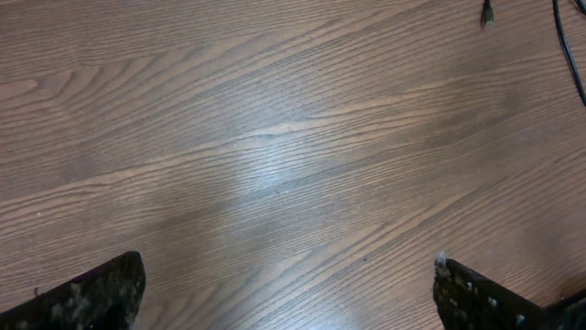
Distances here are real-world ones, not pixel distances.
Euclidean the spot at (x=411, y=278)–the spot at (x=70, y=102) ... 47 cm
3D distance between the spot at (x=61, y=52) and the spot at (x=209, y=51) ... 16 cm
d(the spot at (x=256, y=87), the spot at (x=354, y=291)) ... 29 cm
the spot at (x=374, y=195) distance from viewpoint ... 40 cm
